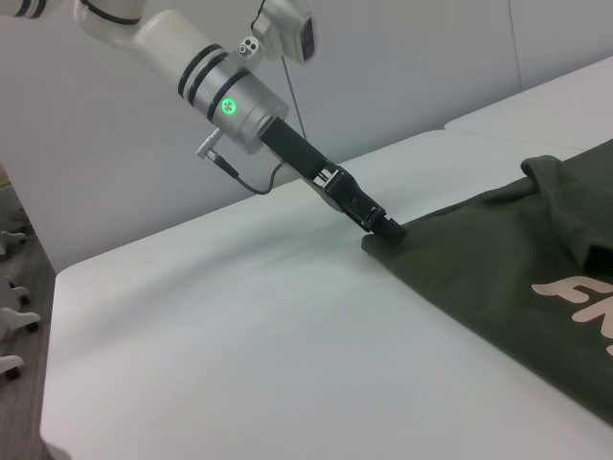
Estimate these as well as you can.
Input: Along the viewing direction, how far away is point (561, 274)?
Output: ~414 millimeters
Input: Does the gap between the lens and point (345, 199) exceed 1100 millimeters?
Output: nope
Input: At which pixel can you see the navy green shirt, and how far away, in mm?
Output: (498, 278), 430 millimeters
